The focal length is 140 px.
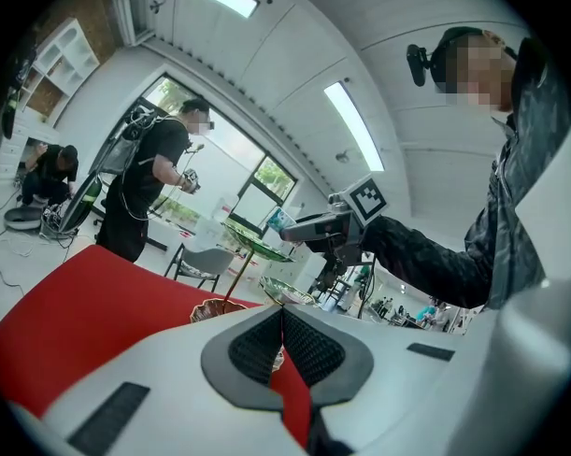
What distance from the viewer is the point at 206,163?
7.484 feet

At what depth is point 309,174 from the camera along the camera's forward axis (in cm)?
301.8

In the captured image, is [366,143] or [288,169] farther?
[288,169]

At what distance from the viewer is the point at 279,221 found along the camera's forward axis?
0.262 m

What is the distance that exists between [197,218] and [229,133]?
175.8 centimetres

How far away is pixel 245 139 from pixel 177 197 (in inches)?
67.81

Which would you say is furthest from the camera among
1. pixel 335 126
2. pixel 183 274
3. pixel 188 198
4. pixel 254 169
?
pixel 254 169

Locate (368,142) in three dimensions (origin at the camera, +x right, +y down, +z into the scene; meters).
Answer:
(0.953, -0.987, 1.359)

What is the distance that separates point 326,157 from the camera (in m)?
2.536

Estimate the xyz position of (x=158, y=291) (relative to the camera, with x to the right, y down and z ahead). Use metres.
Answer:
(-0.357, 0.175, 0.293)

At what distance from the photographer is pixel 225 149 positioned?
240.1cm

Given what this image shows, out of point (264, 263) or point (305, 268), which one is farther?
point (305, 268)

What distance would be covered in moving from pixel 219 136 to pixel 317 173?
219.9cm

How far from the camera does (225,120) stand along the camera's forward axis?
87.90 inches

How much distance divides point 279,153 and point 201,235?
2124mm

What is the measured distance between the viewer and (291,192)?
320.9 cm

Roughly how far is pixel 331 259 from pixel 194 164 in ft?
12.077

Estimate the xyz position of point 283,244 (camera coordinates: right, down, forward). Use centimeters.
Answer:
(-3.5, 31.1, 265.5)

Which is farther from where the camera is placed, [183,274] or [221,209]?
[221,209]

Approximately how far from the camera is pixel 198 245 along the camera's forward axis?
1889 millimetres

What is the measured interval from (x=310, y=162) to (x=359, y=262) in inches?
122.79

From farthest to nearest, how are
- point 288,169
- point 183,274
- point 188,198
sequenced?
point 288,169 → point 188,198 → point 183,274

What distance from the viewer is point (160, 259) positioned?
1.617 metres
